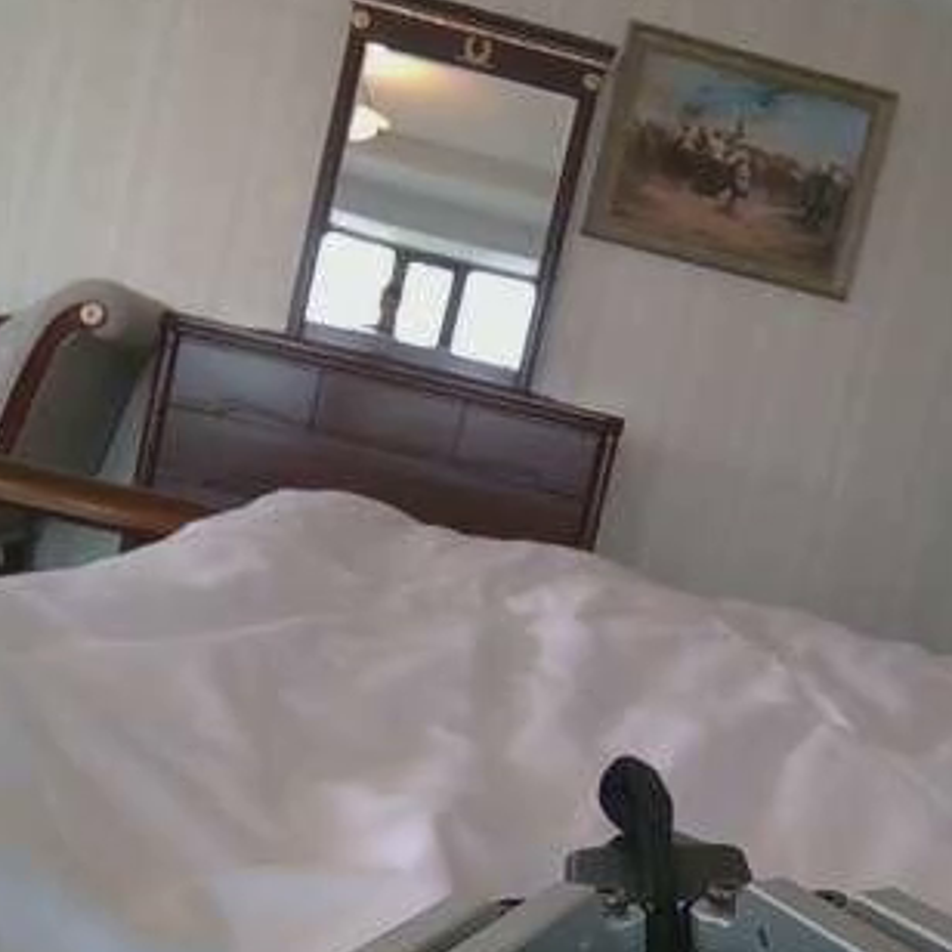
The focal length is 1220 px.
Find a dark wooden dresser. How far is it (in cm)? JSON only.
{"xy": [255, 415], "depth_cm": 301.1}
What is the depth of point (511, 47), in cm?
336.3
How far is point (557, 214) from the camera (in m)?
3.47
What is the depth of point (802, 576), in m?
3.72
